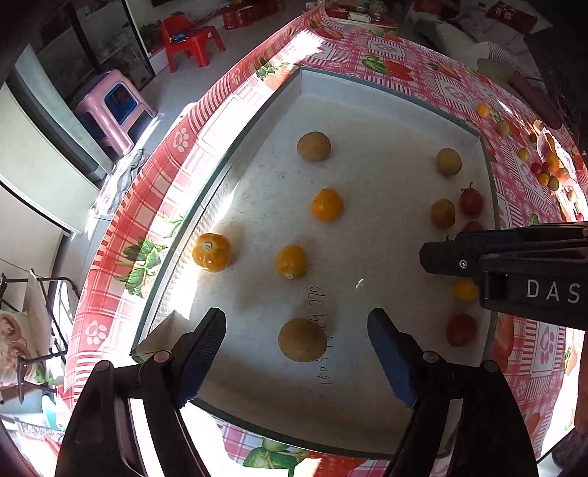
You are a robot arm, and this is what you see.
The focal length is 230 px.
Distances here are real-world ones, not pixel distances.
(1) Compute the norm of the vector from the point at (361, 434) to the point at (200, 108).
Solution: Approximately 26.1 cm.
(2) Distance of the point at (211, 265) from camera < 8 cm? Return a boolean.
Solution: False
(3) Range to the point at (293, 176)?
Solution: Approximately 16.7 cm.
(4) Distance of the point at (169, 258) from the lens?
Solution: Approximately 11.5 cm.
